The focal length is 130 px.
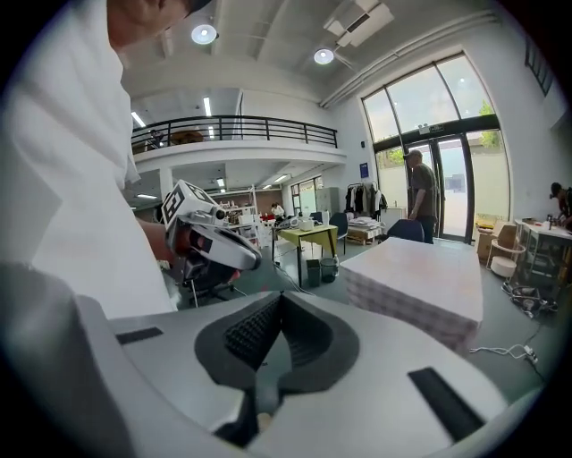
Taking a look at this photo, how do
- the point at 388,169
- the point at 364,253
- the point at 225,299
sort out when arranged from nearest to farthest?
1. the point at 364,253
2. the point at 225,299
3. the point at 388,169

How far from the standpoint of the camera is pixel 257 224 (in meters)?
3.586

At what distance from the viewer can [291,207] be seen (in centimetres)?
626.3

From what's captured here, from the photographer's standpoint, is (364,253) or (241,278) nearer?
(364,253)

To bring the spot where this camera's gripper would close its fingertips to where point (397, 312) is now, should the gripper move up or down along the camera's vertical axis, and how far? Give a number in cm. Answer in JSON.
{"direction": "down", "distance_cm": 31.8}

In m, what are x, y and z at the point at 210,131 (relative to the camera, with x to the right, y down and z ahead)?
(-1.996, -2.546, 2.939)

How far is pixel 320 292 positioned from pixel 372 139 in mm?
4699

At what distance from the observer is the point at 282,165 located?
4482mm

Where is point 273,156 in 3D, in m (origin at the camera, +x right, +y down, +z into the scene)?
(-0.291, -1.928, 3.460)

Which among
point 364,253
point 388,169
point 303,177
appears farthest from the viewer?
point 303,177

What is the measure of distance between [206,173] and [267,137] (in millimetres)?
2180

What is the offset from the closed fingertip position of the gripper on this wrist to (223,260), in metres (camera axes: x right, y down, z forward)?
(-0.063, -0.013, 0.039)

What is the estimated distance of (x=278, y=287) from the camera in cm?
180.3

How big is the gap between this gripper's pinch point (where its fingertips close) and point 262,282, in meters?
2.067

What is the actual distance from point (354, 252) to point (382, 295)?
233.1cm

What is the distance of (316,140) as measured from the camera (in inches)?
160.26

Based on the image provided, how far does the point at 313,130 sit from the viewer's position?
402.3 cm

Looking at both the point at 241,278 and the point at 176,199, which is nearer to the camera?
the point at 176,199

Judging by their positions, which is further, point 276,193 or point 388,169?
point 276,193

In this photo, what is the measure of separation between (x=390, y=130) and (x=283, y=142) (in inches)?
127.22

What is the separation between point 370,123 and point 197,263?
17.887ft

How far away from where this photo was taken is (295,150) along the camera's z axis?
368.0cm

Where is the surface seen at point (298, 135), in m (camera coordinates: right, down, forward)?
(0.438, -2.939, 3.884)

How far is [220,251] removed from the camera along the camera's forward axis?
0.479 feet

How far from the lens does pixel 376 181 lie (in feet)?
11.763

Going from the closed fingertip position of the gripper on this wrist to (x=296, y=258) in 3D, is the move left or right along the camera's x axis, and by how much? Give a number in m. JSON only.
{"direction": "right", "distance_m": 0.249}

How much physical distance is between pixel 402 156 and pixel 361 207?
1.950 m
